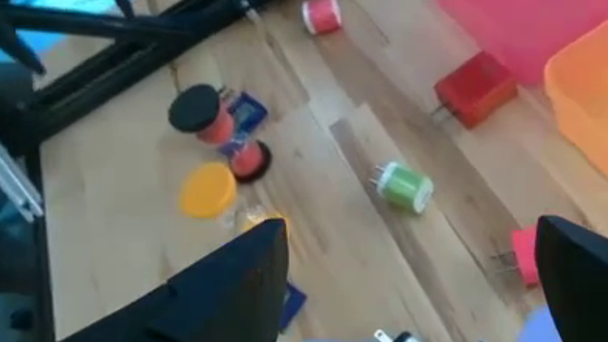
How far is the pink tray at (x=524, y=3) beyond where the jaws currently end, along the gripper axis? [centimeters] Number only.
41.2
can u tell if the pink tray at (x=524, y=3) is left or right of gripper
right
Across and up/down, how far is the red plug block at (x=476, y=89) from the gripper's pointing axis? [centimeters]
right 7.6, down 4.7
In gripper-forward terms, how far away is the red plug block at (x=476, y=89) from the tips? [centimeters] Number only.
32.1
